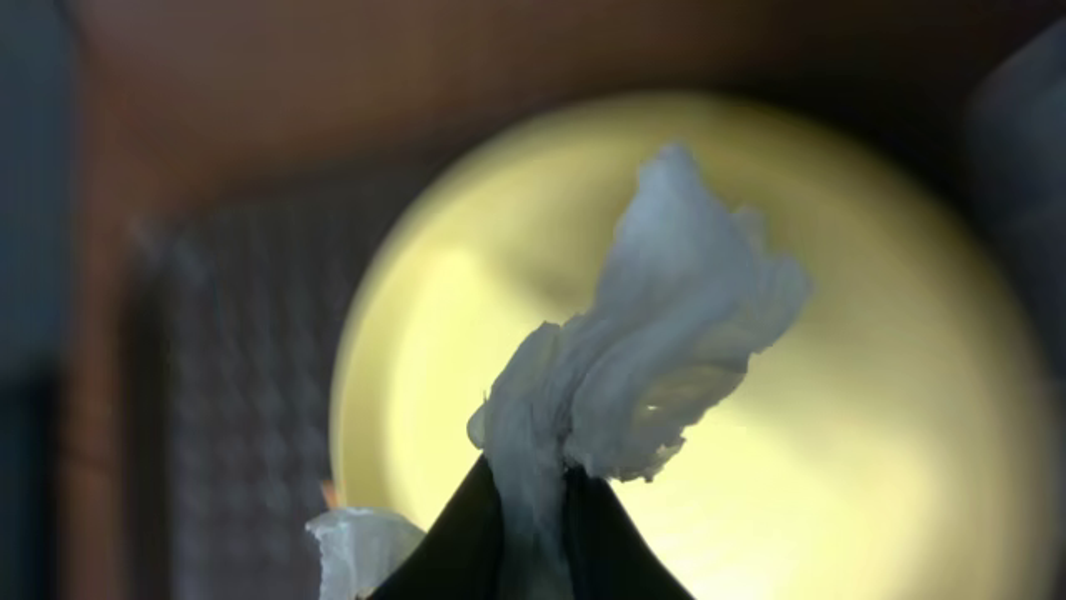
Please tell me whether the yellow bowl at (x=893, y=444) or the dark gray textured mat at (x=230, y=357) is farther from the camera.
dark gray textured mat
